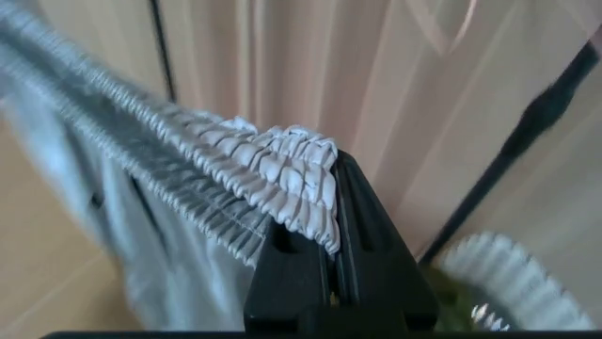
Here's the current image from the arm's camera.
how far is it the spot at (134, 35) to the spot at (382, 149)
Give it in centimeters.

approx. 76.5 centimetres

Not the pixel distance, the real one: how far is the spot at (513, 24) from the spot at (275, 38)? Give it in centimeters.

approx. 44.3 centimetres

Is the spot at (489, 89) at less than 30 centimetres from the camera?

no

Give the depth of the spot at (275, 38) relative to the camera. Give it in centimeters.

approx. 67.8 centimetres

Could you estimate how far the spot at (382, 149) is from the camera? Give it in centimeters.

approx. 77.7 centimetres

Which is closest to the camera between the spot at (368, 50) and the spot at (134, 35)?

the spot at (368, 50)

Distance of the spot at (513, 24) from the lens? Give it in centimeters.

approx. 48.7 centimetres

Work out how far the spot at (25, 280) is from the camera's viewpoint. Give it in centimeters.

approx. 88.0 centimetres

